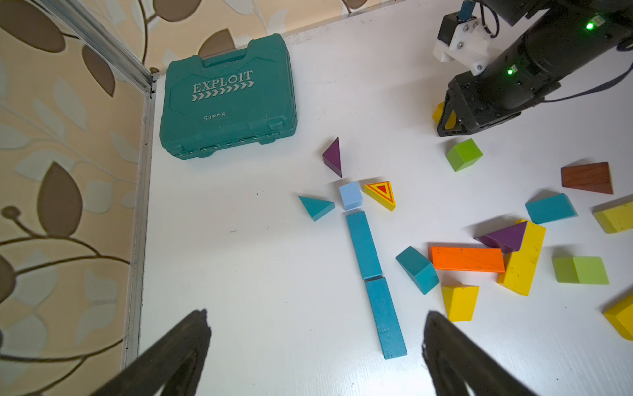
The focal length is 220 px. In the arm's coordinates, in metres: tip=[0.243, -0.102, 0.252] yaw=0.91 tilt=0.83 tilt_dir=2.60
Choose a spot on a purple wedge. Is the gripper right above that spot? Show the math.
Purple wedge: at (333, 155)
Spot straight below the gripper: (337, 295)
Offset right in the image ≈ 0.003 m
Offset up in the image ≈ 0.196 m
Image right, in the arm's axes = (cos(yaw), sin(yaw)) = (cos(0.91), sin(0.91)) = (0.614, 0.790)
Image up, in the arm's axes = (-sin(yaw), cos(yaw)) = (-0.790, 0.614)
Move = offset right × image right + offset up × image up = 0.003 × (0.614, 0.790) + 0.196 × (-0.790, 0.614) = (-0.153, 0.123) m
New position = tip + move = (0.243, -0.102) + (-0.153, 0.123) = (0.090, 0.021) m
Distance to move = √((-0.153)² + 0.123²) = 0.196 m
Lined up (within 0.02 m)? 0.196 ≥ 0.02, so no
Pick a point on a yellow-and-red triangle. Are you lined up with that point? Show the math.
Yellow-and-red triangle: at (381, 193)
Spot straight below the gripper: (337, 295)
Offset right in the image ≈ 0.072 m
Offset up in the image ≈ 0.132 m
Image right, in the arm's axes = (cos(yaw), sin(yaw)) = (cos(0.91), sin(0.91)) = (0.614, 0.790)
Image up, in the arm's axes = (-sin(yaw), cos(yaw)) = (-0.790, 0.614)
Move = offset right × image right + offset up × image up = 0.072 × (0.614, 0.790) + 0.132 × (-0.790, 0.614) = (-0.060, 0.138) m
New position = tip + move = (0.243, -0.102) + (-0.060, 0.138) = (0.183, 0.036) m
Distance to move = √((-0.060)² + 0.138²) = 0.150 m
Lined up (within 0.02 m)? 0.150 ≥ 0.02, so no
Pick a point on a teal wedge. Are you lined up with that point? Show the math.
Teal wedge: at (317, 207)
Spot straight below the gripper: (337, 295)
Offset right in the image ≈ -0.024 m
Offset up in the image ≈ 0.118 m
Image right, in the arm's axes = (cos(yaw), sin(yaw)) = (cos(0.91), sin(0.91)) = (0.614, 0.790)
Image up, in the arm's axes = (-sin(yaw), cos(yaw)) = (-0.790, 0.614)
Move = offset right × image right + offset up × image up = -0.024 × (0.614, 0.790) + 0.118 × (-0.790, 0.614) = (-0.108, 0.053) m
New position = tip + move = (0.243, -0.102) + (-0.108, 0.053) = (0.135, -0.049) m
Distance to move = √((-0.108)² + 0.053²) = 0.120 m
Lined up (within 0.02 m)? 0.120 ≥ 0.02, so no
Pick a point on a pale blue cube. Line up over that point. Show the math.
Pale blue cube: at (351, 195)
Spot straight below the gripper: (337, 295)
Offset right in the image ≈ 0.029 m
Offset up in the image ≈ 0.131 m
Image right, in the arm's axes = (cos(yaw), sin(yaw)) = (cos(0.91), sin(0.91)) = (0.614, 0.790)
Image up, in the arm's axes = (-sin(yaw), cos(yaw)) = (-0.790, 0.614)
Move = offset right × image right + offset up × image up = 0.029 × (0.614, 0.790) + 0.131 × (-0.790, 0.614) = (-0.086, 0.103) m
New position = tip + move = (0.243, -0.102) + (-0.086, 0.103) = (0.157, 0.001) m
Distance to move = √((-0.086)² + 0.103²) = 0.134 m
Already lined up (within 0.02 m)? 0.134 ≥ 0.02, so no
